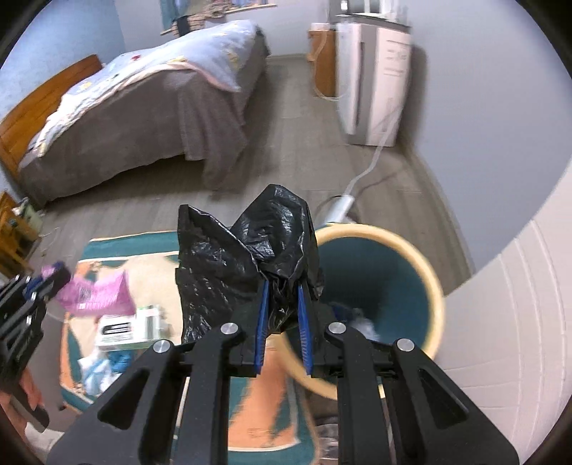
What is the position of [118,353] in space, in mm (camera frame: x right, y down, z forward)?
(-269, 195, 244)

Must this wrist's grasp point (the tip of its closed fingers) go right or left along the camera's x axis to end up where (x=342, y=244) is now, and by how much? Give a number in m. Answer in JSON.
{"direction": "right", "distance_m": 0.093}

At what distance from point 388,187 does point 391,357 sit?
0.797 meters

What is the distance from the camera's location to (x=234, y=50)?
736mm

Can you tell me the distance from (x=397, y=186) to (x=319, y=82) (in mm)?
974

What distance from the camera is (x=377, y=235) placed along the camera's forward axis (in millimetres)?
329

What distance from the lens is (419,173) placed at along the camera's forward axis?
744 millimetres

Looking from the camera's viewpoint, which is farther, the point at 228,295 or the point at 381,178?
the point at 381,178

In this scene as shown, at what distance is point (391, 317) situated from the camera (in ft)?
1.237

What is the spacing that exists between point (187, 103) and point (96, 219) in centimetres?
76.7

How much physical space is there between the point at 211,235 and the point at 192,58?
2.367ft

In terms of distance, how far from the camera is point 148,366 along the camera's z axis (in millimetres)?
51

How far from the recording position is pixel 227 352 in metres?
0.066

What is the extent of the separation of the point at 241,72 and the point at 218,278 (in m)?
1.124

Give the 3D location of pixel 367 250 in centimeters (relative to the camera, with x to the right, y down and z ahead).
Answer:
(14.1, 2.8, 34.8)

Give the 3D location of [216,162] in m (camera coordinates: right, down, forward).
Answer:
(-0.245, -0.265, 0.759)

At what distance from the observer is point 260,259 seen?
136 millimetres

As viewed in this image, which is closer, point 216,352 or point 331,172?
point 216,352

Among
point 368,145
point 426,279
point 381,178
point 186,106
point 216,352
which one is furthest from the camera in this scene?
point 368,145

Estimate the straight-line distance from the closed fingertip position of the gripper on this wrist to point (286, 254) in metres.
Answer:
0.024

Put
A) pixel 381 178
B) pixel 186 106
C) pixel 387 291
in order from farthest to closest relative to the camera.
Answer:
1. pixel 381 178
2. pixel 186 106
3. pixel 387 291

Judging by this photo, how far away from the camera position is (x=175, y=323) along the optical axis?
11.93 inches

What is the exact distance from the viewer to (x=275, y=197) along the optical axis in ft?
0.528

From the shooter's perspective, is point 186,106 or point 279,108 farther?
point 279,108

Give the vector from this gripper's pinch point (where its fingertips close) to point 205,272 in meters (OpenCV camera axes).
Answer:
(-0.056, -0.010, 0.017)

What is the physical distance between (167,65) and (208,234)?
723mm

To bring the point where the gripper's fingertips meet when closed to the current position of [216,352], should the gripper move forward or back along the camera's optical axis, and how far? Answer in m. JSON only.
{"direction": "back", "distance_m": 0.067}
